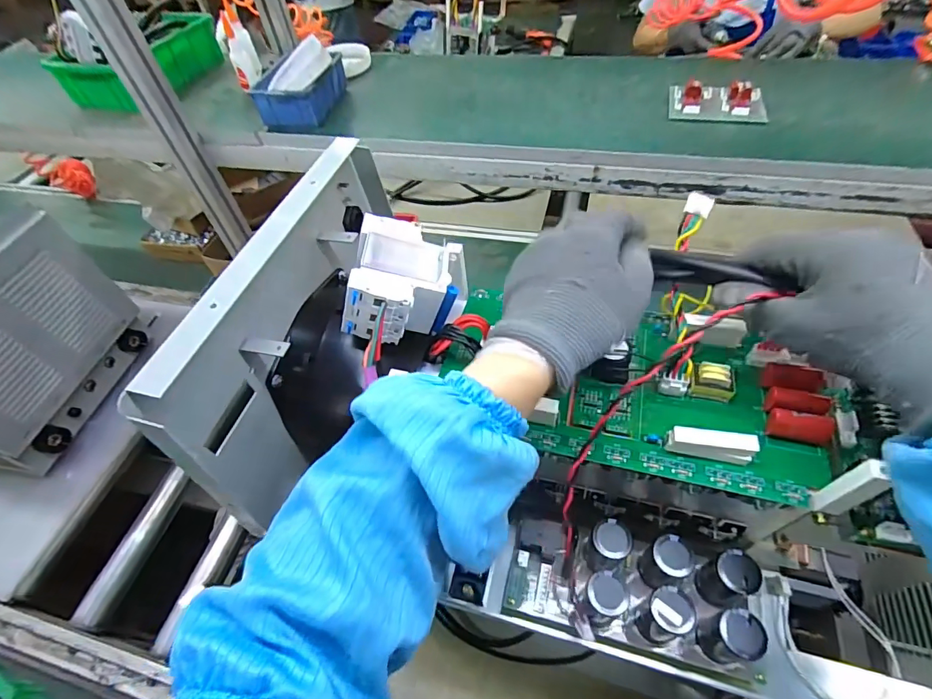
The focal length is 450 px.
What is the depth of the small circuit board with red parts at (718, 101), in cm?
60.3
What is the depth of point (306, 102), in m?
0.661
